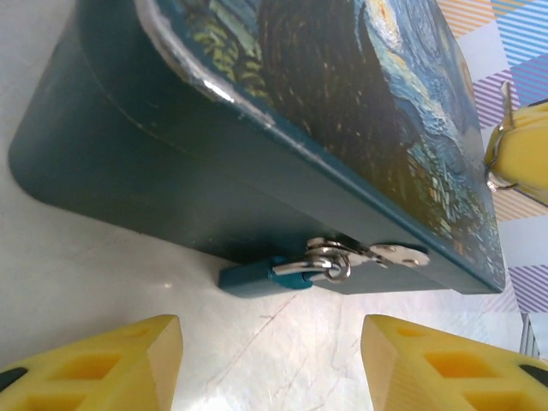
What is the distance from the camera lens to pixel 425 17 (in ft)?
0.424

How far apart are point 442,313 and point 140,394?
29.1cm

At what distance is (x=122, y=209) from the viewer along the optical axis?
0.088 metres

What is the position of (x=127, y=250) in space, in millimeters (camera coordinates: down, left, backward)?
(13, 43, -102)

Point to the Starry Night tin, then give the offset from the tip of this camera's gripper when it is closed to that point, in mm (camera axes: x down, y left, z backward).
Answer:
(258, 163), offset (-42, 2, 40)

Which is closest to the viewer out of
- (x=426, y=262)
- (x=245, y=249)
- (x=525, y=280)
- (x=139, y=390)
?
(x=139, y=390)

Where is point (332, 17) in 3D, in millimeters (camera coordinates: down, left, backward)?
(-38, -13, -67)

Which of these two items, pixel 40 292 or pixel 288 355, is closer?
pixel 40 292

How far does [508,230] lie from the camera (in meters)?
0.617

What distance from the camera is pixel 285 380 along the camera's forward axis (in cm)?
13.9

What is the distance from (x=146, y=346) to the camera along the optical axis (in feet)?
0.235

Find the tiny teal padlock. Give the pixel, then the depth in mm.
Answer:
[255, 276], 113 mm

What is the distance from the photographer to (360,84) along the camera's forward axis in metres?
0.070

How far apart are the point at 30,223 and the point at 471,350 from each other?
0.108 metres

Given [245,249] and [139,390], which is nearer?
[139,390]

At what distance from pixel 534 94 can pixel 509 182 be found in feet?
1.958

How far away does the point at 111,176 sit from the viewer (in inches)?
2.81

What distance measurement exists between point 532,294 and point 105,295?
75.2 centimetres

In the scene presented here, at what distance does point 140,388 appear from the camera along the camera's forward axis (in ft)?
0.216
